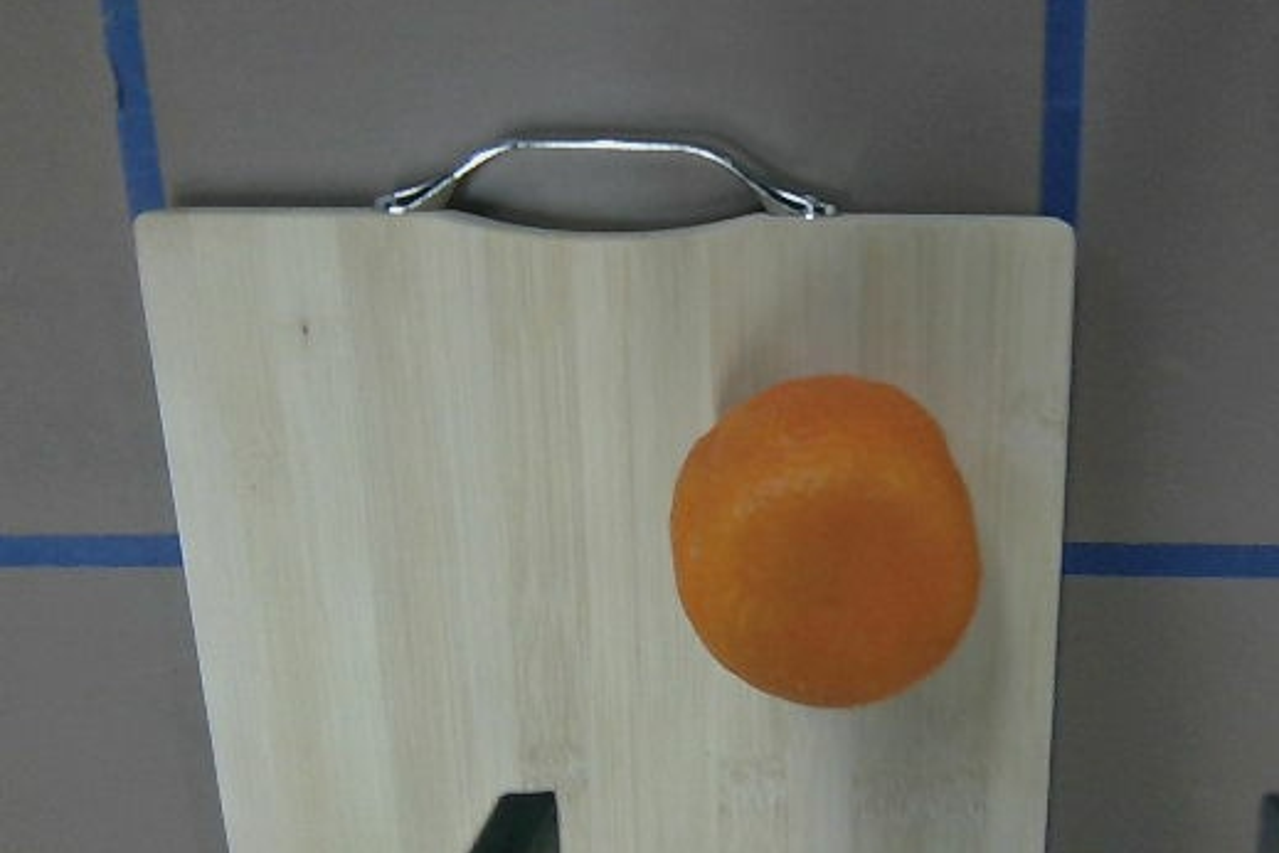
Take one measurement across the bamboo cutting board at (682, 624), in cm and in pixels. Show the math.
Real size ~ 24.1 cm
Edge pixels: (195, 621), (1052, 628)
Apparent size = sqrt((1052 - 195)**2 + (628 - 621)**2) = 857 px
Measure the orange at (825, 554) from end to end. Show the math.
Real size ~ 7.3 cm
Edge pixels: (796, 379), (850, 703)
Apparent size = sqrt((850 - 796)**2 + (703 - 379)**2) = 328 px
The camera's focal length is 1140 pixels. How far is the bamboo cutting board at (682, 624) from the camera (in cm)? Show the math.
Distance = focal length * real size / apparent size = 1140 * 24.1 / 857 = 32.1 cm
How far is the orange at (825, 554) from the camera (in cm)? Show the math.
Distance = focal length * real size / apparent size = 1140 * 7.3 / 328 = 25.4 cm
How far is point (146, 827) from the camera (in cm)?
35.7
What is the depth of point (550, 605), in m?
0.317
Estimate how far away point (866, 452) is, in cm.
24.3
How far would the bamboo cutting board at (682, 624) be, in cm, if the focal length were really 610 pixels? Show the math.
Distance = focal length * real size / apparent size = 610 * 24.1 / 857 = 17.2 cm
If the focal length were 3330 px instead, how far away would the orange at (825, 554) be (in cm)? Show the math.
Distance = focal length * real size / apparent size = 3330 * 7.3 / 328 = 74.1 cm
